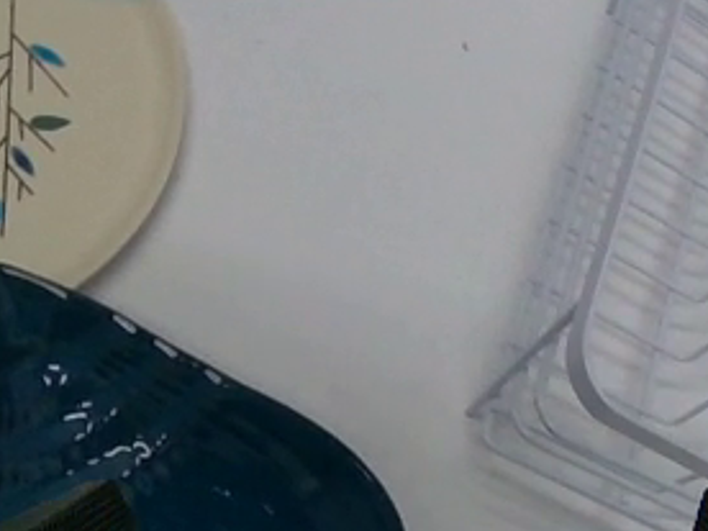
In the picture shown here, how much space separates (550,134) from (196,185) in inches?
6.48

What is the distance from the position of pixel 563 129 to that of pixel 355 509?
21.4cm

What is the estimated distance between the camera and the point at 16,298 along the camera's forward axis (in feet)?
1.034

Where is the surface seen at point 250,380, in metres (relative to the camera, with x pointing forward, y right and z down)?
(0.360, -0.036, 0.041)

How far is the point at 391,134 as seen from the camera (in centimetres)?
42.2

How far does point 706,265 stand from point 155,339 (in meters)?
0.263

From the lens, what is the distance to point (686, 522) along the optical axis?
402 millimetres

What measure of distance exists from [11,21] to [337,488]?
0.201 meters

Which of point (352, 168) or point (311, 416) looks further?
point (352, 168)

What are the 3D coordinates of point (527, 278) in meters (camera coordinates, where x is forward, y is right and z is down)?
(0.419, 0.073, 0.006)

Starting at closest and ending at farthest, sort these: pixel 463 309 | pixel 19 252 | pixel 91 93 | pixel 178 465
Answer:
pixel 178 465, pixel 19 252, pixel 91 93, pixel 463 309

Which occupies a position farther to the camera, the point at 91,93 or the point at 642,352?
the point at 642,352

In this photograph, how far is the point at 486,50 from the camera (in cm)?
45.8

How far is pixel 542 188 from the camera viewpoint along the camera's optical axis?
44.0 centimetres

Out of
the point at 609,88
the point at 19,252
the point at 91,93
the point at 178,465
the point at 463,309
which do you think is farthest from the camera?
the point at 609,88

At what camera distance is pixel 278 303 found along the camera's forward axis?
1.232ft

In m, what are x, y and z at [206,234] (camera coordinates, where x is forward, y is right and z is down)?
(0.376, -0.053, -0.010)

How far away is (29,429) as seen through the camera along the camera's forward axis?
0.302 m

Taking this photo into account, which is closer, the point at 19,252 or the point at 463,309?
the point at 19,252

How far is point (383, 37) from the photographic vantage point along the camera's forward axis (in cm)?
44.0

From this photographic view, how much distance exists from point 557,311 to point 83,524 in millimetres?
310

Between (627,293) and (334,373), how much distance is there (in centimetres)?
14.5

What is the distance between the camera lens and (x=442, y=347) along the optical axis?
1.289 ft
